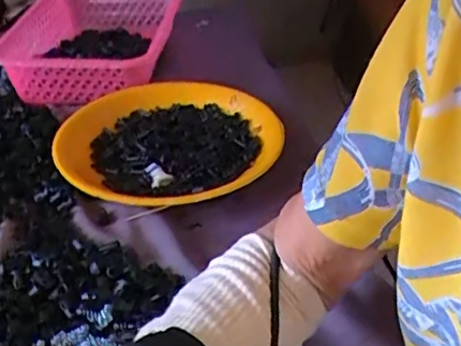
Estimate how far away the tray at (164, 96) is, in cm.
66.2
